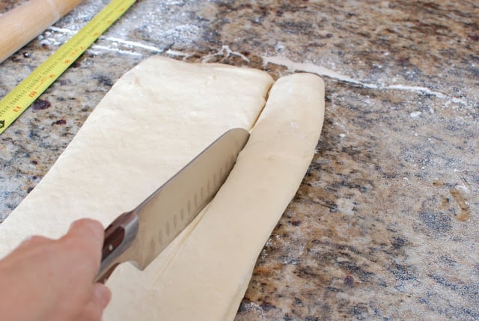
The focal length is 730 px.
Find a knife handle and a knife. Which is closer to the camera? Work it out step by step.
Knife handle: pixel (117, 243), depth ≈ 55.2 cm
Knife: pixel (169, 207), depth ≈ 63.5 cm
Depths: 55.2 < 63.5
Closer: knife handle
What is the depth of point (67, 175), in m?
0.724
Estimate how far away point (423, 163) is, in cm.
80.9
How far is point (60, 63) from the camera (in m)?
0.947
